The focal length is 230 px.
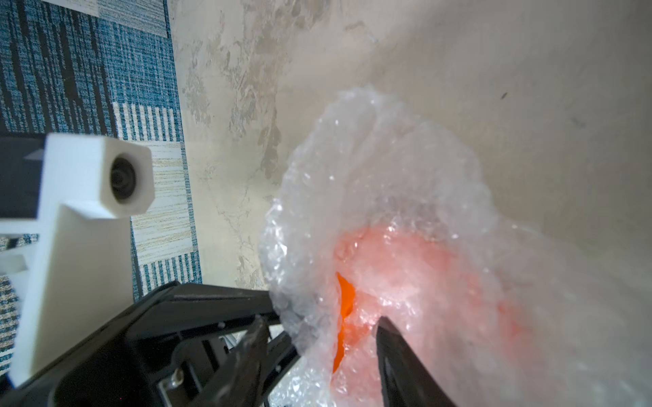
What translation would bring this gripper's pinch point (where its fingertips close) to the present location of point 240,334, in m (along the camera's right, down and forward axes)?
(-0.083, 0.074, 0.135)

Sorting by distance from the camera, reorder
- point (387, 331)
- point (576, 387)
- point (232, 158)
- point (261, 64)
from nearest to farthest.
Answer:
point (387, 331) < point (576, 387) < point (261, 64) < point (232, 158)

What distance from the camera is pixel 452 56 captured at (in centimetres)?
12.4

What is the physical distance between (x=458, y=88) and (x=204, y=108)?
383 millimetres

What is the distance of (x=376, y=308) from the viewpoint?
139mm

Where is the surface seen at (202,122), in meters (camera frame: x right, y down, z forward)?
(-0.209, -0.129, 0.399)

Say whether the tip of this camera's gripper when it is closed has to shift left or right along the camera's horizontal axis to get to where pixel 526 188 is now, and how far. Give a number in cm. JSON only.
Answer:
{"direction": "right", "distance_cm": 9.8}

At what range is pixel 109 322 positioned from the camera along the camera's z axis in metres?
0.109

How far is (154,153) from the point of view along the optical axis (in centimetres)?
51.1

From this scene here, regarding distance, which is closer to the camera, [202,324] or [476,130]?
[202,324]

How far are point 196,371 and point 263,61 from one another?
25.7 cm

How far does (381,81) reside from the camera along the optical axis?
0.155 meters

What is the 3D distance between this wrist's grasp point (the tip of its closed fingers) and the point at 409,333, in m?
0.064

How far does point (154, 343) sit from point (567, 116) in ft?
0.643

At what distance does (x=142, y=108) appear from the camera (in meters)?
0.491

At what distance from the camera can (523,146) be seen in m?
0.109

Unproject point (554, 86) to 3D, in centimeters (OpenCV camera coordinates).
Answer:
(10.1, -4.7, 9.9)

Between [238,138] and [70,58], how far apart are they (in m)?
0.392

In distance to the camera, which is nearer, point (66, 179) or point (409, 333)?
point (66, 179)

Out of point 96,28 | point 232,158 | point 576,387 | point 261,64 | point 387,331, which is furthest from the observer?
point 96,28

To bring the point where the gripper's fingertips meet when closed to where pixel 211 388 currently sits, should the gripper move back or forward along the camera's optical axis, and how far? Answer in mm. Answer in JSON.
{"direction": "back", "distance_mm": 34}

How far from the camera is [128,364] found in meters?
0.090

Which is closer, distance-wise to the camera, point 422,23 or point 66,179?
point 66,179

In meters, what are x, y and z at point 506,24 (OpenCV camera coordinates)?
(0.087, -0.078, 0.107)

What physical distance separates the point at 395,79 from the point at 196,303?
16.5cm

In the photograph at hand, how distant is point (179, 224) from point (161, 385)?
54.2cm

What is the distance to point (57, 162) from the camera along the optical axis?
0.091 metres
